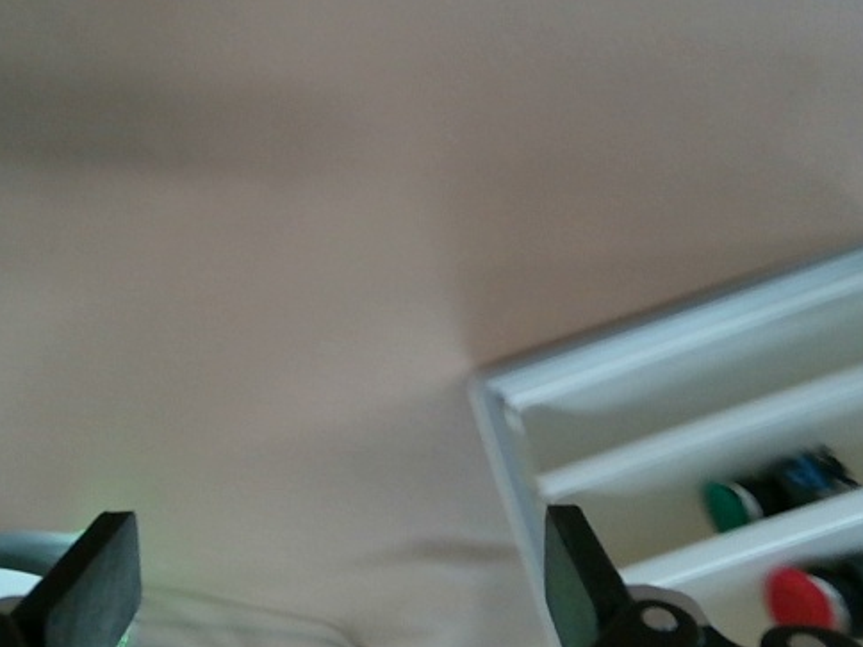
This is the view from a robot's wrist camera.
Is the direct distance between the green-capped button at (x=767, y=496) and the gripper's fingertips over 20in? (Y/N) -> N
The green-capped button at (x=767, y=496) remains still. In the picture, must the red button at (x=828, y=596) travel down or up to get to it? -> up
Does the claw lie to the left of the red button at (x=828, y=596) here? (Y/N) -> Y
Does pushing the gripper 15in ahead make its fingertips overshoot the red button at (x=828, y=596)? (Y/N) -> Y
